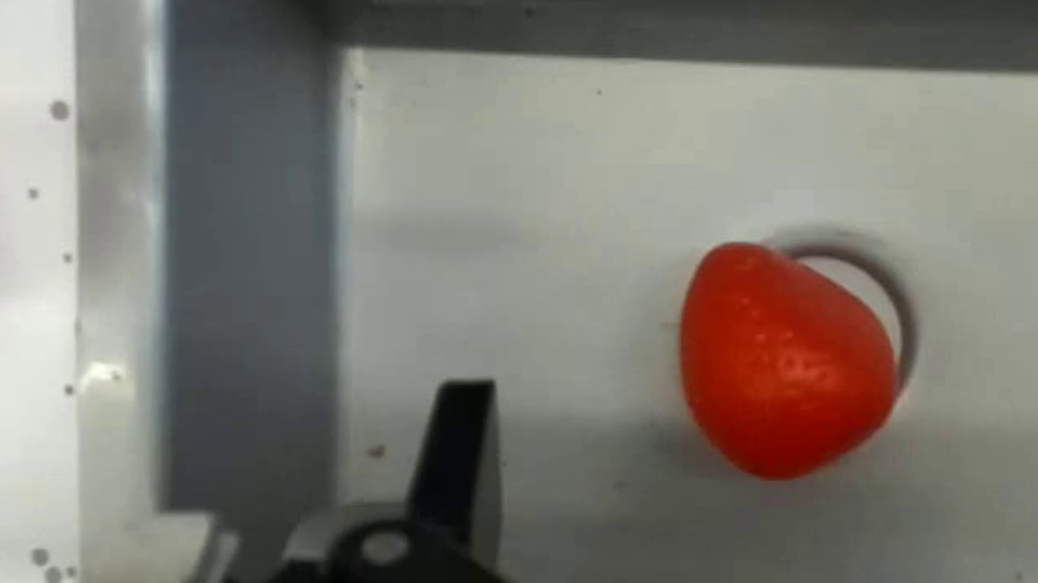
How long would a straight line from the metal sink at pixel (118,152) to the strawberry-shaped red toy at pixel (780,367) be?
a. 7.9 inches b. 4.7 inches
b.

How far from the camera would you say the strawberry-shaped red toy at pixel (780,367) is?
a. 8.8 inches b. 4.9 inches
a.

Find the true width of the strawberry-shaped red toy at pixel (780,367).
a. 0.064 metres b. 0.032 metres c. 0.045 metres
c.

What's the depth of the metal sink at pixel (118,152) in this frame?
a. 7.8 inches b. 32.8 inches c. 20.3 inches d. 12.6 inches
a.

